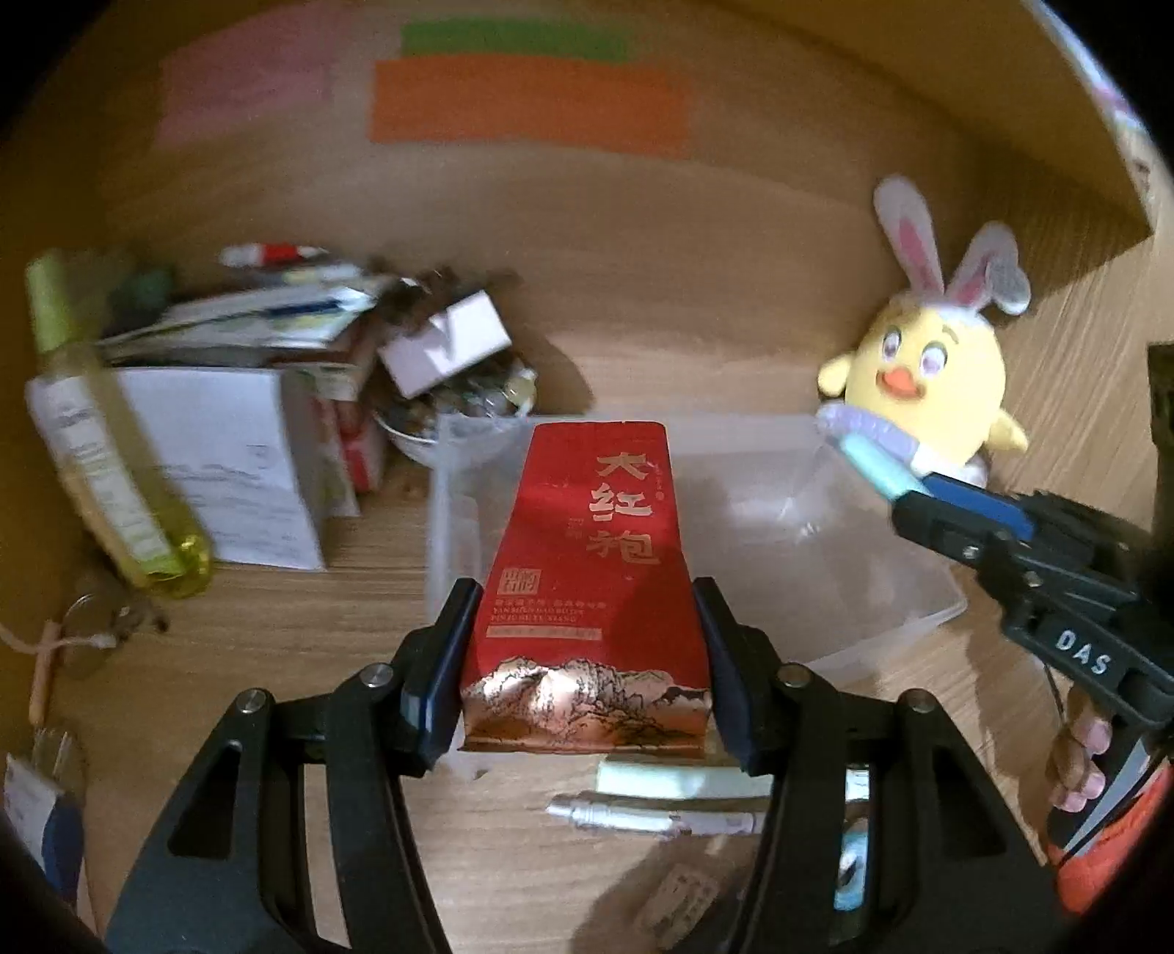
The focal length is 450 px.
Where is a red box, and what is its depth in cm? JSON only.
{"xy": [588, 647], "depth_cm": 9.1}
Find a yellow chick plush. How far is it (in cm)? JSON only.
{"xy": [923, 382], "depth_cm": 27.4}
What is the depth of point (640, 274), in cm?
31.0
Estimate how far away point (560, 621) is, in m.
0.10
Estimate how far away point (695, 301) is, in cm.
33.2
